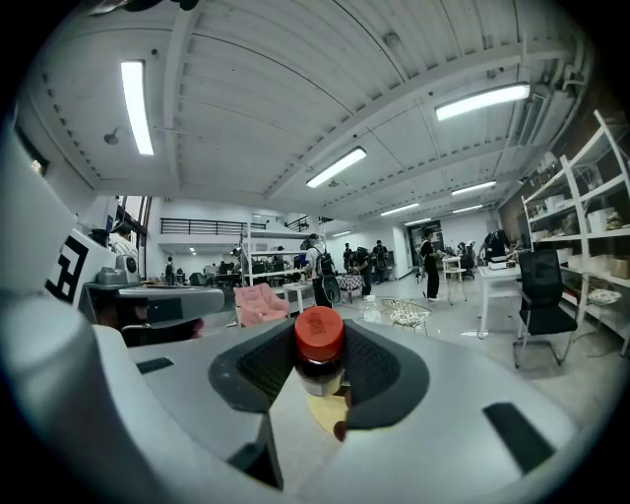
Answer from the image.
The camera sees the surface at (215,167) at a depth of 2.26 metres.
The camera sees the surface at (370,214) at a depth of 5.30 metres.
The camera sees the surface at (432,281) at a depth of 2.75 metres.
